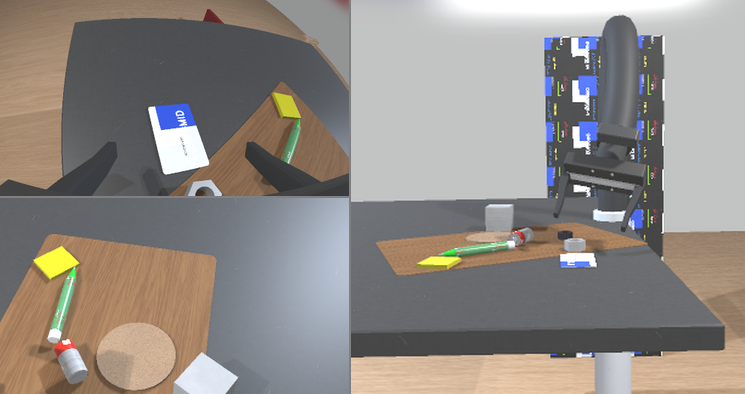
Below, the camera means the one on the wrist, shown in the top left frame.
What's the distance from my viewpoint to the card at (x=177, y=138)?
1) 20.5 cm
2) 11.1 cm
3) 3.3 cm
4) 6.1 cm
1) 20.5 cm
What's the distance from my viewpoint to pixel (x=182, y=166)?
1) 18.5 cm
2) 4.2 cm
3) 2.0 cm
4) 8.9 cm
1) 18.5 cm
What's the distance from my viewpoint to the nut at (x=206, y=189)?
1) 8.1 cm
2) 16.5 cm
2) 16.5 cm
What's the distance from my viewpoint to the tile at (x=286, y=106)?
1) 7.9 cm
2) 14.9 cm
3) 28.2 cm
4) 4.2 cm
3) 28.2 cm
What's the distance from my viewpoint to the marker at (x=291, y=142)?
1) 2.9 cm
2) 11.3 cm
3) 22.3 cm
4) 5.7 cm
3) 22.3 cm
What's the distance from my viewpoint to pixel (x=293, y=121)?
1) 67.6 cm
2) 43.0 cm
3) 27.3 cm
3) 27.3 cm
